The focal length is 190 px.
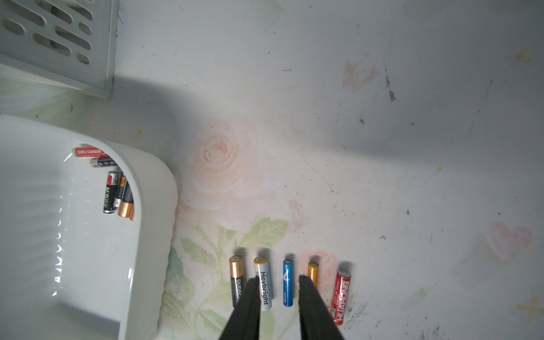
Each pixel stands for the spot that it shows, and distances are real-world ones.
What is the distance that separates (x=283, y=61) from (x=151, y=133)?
0.155 metres

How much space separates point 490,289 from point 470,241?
4.7cm

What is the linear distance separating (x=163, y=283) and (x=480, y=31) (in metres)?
0.378

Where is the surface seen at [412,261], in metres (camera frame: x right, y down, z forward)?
(0.136, 0.079, 0.186)

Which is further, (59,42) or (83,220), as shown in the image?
(83,220)

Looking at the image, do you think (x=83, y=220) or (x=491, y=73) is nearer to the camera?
(x=491, y=73)

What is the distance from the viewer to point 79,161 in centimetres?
21.5

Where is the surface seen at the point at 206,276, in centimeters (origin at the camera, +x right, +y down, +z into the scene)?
(-7.4, 10.5, 21.2)

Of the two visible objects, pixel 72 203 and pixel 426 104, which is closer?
pixel 426 104

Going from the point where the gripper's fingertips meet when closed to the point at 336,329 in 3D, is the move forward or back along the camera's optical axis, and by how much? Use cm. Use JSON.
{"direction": "back", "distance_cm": 3.3}

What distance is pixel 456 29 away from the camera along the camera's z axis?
6.48 inches

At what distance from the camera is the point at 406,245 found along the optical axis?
0.607 ft

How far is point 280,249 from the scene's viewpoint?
0.654ft

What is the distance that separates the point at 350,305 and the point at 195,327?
0.571 ft

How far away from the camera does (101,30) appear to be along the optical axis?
18.6 cm

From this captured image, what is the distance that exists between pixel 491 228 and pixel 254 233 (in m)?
0.222

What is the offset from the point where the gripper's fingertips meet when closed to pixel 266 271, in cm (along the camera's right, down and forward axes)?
(-0.7, 4.1, 9.8)

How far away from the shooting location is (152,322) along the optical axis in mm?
199

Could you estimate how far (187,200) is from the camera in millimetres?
207

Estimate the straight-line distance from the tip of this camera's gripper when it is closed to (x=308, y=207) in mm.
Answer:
105

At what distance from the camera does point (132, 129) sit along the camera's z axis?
8.16 inches

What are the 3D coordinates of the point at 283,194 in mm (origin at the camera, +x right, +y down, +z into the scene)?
(11, 19, 194)

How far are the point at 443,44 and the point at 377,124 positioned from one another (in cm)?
8.2

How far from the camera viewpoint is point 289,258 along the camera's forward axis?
199mm

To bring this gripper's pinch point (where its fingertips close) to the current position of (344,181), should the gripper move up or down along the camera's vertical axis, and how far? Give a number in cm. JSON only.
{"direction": "up", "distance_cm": 4.5}
